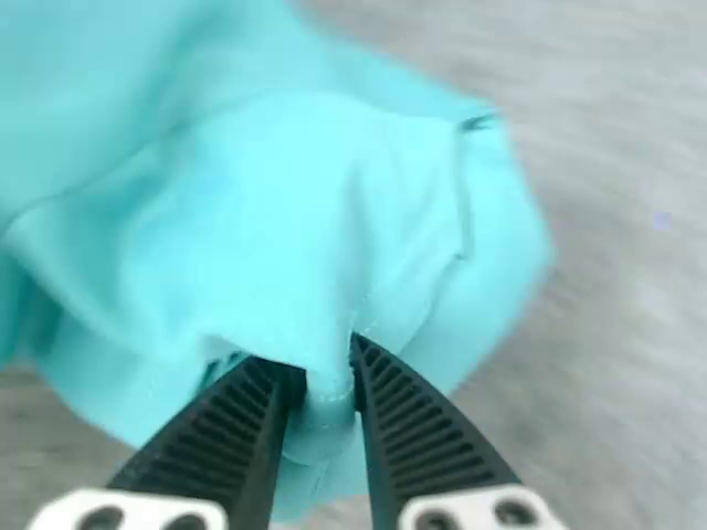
(1) farther from camera: the point at (577, 316) or the point at (384, 168)?
Solution: point at (577, 316)
(2) Check: the point at (457, 338) nearer than 30 centimetres to camera? Answer yes or no.
Solution: Yes
(3) Work out how far the point at (407, 236) is from the camera's viewpoint. Use centimetres. Roughly is fine.
Solution: 16
